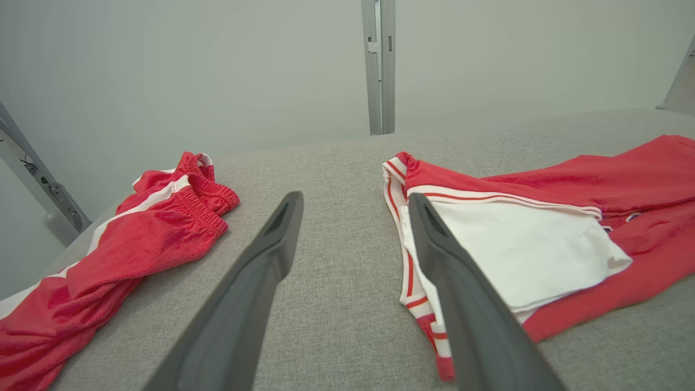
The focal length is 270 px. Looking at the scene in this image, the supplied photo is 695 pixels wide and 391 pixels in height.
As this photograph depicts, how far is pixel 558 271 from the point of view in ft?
0.657

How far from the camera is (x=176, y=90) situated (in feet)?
2.261

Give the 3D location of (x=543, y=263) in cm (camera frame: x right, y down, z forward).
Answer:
(15.7, 6.2, 20.7)

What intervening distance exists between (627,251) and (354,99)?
651 mm

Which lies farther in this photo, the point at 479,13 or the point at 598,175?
the point at 479,13

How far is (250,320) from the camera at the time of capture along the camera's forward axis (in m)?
0.062

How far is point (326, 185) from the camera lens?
34.0cm

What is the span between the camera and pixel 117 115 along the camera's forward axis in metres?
0.707

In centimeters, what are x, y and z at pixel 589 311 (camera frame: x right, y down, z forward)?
(17.1, 8.9, 17.8)

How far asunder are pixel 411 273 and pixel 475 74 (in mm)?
720

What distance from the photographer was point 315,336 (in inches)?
7.52

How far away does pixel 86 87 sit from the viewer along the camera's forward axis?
26.04 inches

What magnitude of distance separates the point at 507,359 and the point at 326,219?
0.788 feet

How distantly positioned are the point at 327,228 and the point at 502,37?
2.455 feet

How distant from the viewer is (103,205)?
84.7cm

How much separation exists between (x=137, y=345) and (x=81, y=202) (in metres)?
0.962

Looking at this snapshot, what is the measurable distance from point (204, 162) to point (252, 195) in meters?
0.081

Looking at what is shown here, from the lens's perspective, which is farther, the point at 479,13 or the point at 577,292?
the point at 479,13

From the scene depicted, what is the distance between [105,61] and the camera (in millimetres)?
634

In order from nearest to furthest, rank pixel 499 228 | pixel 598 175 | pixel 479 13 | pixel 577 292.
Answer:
pixel 577 292, pixel 499 228, pixel 598 175, pixel 479 13

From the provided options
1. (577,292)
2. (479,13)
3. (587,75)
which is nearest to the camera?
(577,292)

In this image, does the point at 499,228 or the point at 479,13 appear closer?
the point at 499,228

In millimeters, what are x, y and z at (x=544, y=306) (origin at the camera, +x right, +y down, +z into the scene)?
(141, 86, 183)
